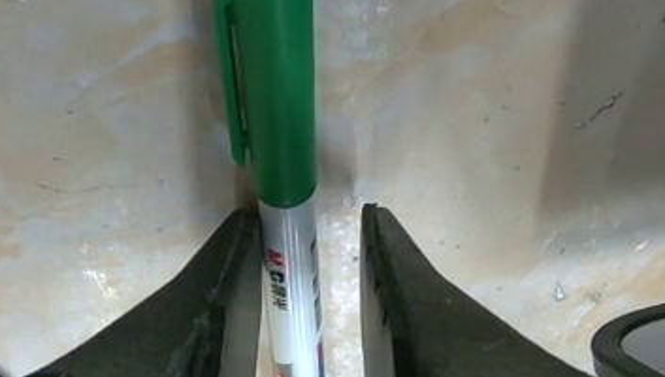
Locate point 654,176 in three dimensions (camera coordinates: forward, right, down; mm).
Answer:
(178, 69, -3)

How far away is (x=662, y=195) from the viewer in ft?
0.599

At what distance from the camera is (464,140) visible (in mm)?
155

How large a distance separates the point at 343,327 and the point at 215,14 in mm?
82

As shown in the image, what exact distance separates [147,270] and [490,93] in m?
0.072

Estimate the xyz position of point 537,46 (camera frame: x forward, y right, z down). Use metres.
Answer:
(0.146, 0.037, -0.026)

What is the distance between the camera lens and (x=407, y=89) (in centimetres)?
14.4

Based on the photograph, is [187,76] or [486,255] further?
[486,255]

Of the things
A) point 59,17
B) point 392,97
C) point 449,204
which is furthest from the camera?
point 449,204

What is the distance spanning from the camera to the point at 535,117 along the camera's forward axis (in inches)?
6.18

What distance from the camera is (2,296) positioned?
5.79 inches

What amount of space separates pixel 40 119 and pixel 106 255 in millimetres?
32

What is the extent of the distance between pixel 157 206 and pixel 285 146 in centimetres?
2.8

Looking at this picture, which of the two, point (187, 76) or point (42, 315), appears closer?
point (187, 76)

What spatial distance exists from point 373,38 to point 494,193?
48 millimetres

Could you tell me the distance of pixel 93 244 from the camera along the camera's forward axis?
145 millimetres

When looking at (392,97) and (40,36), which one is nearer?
(40,36)

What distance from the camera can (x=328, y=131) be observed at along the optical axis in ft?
0.475

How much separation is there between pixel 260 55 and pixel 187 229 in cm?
4.4

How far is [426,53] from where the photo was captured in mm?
140

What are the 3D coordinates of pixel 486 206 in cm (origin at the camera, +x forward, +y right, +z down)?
(16.8, 3.1, 0.3)

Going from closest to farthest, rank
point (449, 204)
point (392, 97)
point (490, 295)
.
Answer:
point (392, 97) → point (449, 204) → point (490, 295)

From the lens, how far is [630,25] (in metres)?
0.149
